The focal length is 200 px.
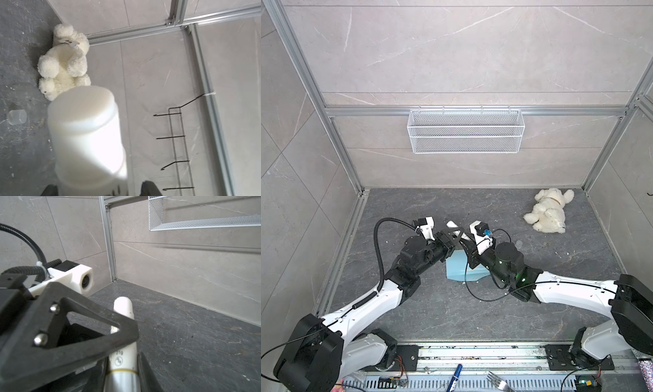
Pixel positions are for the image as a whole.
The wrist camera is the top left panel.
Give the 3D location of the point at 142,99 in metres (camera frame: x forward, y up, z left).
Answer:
(0.808, 0.000, -0.042)

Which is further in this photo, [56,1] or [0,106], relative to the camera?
[56,1]

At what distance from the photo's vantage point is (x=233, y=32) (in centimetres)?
82.4

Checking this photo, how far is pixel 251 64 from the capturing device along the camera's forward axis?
2.598 feet

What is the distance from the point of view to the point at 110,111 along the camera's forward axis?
6.3 cm

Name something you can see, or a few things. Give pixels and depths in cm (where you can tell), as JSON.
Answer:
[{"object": "white glue stick", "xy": [89, 140], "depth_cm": 6.0}, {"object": "small clear cap", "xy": [17, 117]}]

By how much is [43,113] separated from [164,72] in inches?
19.52

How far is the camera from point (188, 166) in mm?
743

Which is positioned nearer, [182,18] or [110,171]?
[110,171]

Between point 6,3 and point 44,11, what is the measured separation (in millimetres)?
173

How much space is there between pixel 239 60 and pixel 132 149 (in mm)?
490

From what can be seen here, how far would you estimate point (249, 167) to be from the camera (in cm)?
72.6

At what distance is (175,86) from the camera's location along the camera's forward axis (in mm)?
803

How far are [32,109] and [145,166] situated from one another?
18.05 inches

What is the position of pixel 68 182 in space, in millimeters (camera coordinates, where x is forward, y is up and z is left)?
(66, -25, 21)

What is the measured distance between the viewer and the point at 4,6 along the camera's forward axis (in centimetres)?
36.2

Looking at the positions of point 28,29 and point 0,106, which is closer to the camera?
point 0,106

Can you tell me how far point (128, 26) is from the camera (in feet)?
2.71
